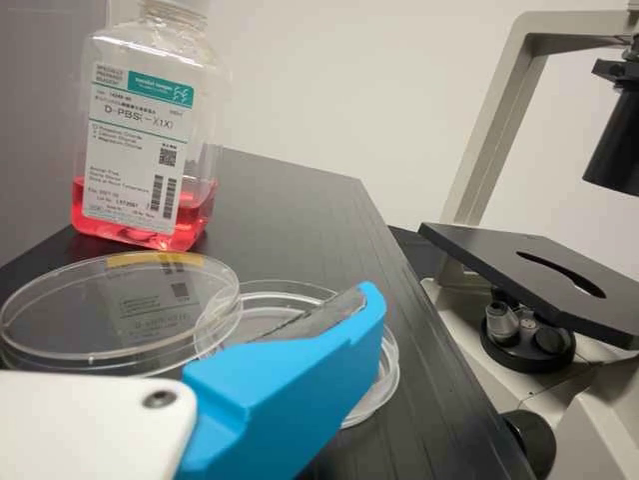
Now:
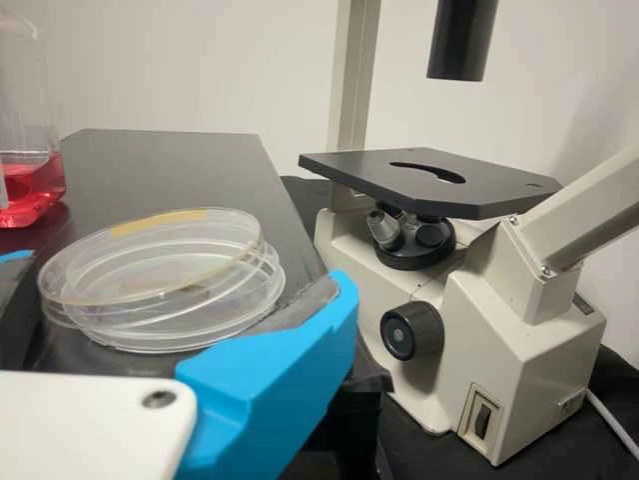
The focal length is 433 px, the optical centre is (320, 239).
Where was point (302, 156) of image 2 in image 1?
[423, 224]
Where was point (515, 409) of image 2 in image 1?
out of view
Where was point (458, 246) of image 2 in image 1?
[576, 358]
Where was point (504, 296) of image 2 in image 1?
[635, 436]
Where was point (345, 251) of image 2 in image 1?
[448, 330]
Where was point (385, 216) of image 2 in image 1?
[508, 310]
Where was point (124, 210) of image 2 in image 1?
[261, 249]
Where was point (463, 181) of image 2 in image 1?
[603, 296]
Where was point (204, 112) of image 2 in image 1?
[302, 141]
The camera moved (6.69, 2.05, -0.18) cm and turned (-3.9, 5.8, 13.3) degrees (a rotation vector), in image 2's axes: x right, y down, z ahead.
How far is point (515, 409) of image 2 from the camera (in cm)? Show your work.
Same point in image 1: out of view, so can't triangulate
Depth by eye ≈ 31.0 cm
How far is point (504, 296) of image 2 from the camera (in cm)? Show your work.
Same point in image 1: (635, 436)
Lens distortion: small
With the camera's turn undone = (635, 436) rotated by (3.9, -5.8, -13.3) degrees = (596, 325)
Parallax in x = 596 − 504 = 92 px
Pixels from centre = 596 − 320 = 276 px
Depth = (focal length × move right − pixels from centre × move ahead) / parallax = (433 × 6.69 − 276 × (-0.18)) / 92 = (2896.77 − (-49.68)) / 92 = 2946.45 / 92 = 32.0 cm
